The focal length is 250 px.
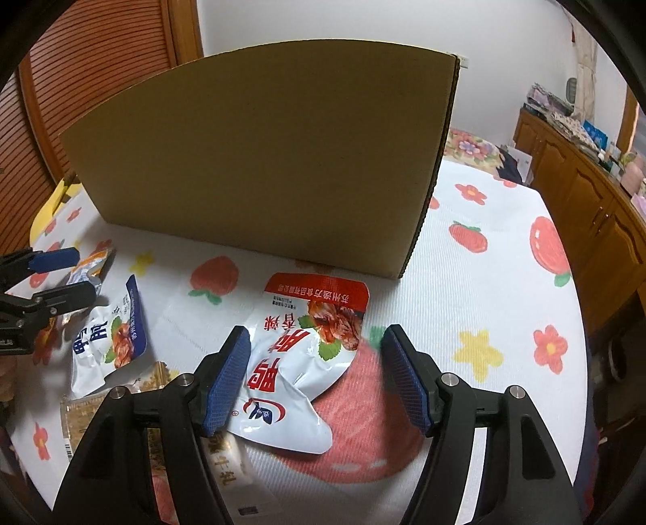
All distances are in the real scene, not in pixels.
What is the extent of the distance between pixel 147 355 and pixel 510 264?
254mm

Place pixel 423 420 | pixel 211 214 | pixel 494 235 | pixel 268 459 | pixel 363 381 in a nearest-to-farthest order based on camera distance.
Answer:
pixel 423 420 < pixel 268 459 < pixel 363 381 < pixel 211 214 < pixel 494 235

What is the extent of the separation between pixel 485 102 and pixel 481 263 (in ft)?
6.555

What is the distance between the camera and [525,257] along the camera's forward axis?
0.484 ft

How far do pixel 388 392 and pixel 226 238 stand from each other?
136 mm

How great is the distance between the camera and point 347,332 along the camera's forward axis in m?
0.112

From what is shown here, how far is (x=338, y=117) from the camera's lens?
0.260ft

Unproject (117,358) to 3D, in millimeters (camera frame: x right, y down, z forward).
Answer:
(-110, 51, 97)

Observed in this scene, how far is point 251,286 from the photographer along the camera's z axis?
0.481 ft

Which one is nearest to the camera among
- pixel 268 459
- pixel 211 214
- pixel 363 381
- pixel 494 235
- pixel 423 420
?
pixel 423 420

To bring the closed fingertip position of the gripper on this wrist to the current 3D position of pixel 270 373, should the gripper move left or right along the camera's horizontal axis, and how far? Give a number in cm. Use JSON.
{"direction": "left", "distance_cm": 2.1}

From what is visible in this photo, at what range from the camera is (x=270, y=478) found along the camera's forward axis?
0.258 feet

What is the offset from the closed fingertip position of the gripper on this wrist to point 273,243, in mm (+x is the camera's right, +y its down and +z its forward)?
(-27, -51, 21)

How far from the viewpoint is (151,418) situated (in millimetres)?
56

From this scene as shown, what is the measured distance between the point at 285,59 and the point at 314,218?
0.078m

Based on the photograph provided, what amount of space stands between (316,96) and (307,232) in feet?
0.240

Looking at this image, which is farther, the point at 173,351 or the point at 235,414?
the point at 173,351

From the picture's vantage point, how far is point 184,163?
11.3 centimetres

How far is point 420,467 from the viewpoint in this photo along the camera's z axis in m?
0.078

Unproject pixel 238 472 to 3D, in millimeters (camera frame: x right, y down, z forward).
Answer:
(-32, 85, 73)

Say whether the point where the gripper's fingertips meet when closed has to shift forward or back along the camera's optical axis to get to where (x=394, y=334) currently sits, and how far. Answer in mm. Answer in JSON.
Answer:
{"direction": "back", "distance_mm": 24}

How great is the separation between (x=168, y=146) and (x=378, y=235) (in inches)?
4.81

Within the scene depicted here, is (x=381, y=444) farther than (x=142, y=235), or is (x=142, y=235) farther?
(x=142, y=235)

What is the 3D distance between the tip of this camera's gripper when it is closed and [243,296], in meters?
0.050

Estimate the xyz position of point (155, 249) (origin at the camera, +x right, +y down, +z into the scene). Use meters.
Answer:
(-0.130, -0.014, 0.171)

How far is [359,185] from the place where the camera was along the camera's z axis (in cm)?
10.1
